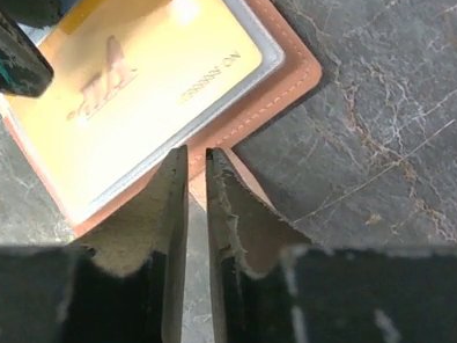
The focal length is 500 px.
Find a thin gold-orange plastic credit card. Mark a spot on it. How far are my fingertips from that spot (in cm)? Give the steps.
Where the fingertips would meet: at (195, 157), depth ≈ 15.0 cm
Thin gold-orange plastic credit card: at (150, 50), depth ≈ 15.9 cm
Forward = object depth - fingertip depth = 15.9 - 15.0 = 0.9 cm
Right of the fingertips ≈ -1.4 cm
Down from the fingertips ≈ -3.3 cm
Distance = sqrt(forward^2 + right^2 + down^2) = sqrt(0.9^2 + (-1.4)^2 + (-3.3)^2) = 3.7 cm
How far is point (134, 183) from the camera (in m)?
0.168
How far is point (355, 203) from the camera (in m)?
0.161
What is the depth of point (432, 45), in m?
0.145
